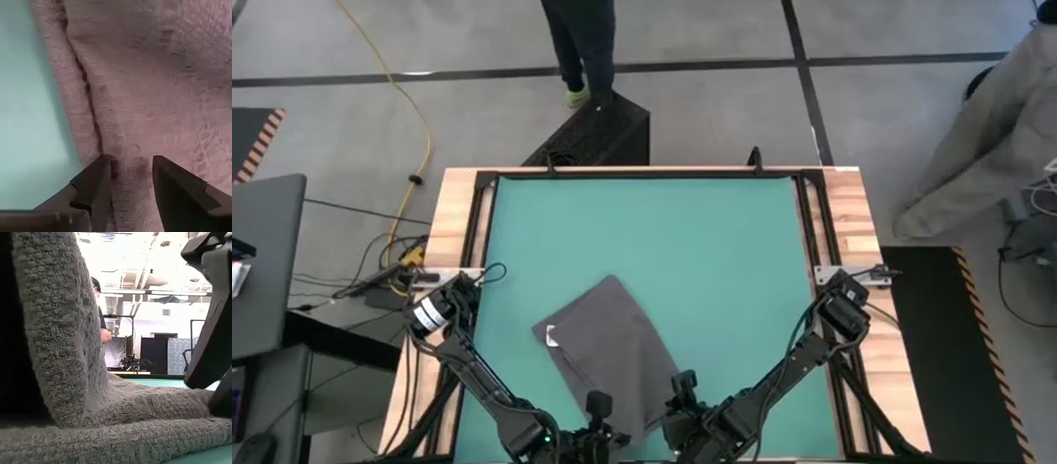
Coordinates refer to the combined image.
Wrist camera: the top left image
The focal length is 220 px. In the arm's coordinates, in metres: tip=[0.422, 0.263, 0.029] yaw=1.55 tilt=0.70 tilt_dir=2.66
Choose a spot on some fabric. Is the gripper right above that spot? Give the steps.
Fabric: pixel (198, 91)
Going straight down, the gripper lands at: (127, 164)
Error right in the picture ≈ 0.043 m
Error up in the picture ≈ 0.043 m
Picture right, in the arm's axes = (cos(yaw), sin(yaw)) = (cos(1.55), sin(1.55)) = (0.021, 1.000)
Picture up, in the arm's axes = (-sin(yaw), cos(yaw)) = (-1.000, 0.021)
Move = error right × picture right + error up × picture up = 0.043 × (0.021, 1.000) + 0.043 × (-1.000, 0.021) = (-0.042, 0.044) m
Goal = tip + move = (0.422, 0.263) + (-0.042, 0.044) = (0.380, 0.307) m
Length of the move = √((-0.042)² + 0.044²) = 0.061 m
Lined up (within 0.02 m)? 0.061 ≥ 0.02, so no
